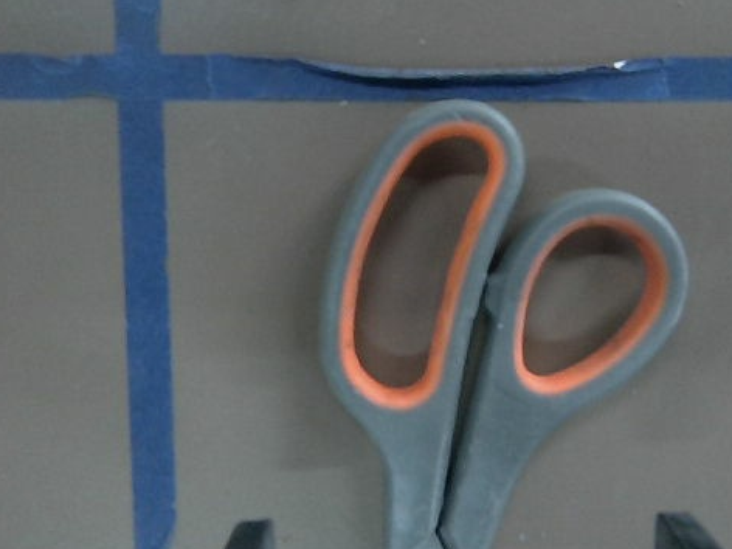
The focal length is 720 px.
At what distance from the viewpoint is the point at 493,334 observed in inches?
6.47

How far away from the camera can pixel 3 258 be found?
0.546ft

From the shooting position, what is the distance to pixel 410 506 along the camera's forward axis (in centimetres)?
16.8

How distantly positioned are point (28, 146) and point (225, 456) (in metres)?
0.083

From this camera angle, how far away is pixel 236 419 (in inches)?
6.69

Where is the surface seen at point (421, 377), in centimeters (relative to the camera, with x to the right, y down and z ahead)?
(1.3, 2.4, 16.7)

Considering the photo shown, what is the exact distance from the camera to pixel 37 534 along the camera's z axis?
0.172 metres

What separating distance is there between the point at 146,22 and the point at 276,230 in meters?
0.053

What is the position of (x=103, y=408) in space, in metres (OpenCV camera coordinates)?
(-0.061, 0.031, 0.170)

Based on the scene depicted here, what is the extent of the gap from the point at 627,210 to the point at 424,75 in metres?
0.056

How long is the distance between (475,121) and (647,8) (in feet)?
0.157

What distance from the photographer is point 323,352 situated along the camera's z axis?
16.7 cm

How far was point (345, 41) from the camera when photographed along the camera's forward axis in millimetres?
163

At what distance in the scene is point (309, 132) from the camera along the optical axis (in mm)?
164

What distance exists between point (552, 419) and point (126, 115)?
0.393ft

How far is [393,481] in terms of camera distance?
0.549 ft

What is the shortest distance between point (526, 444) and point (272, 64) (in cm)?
10.6

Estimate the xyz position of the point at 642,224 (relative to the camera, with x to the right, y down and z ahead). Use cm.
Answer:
(6.5, -1.2, 16.5)
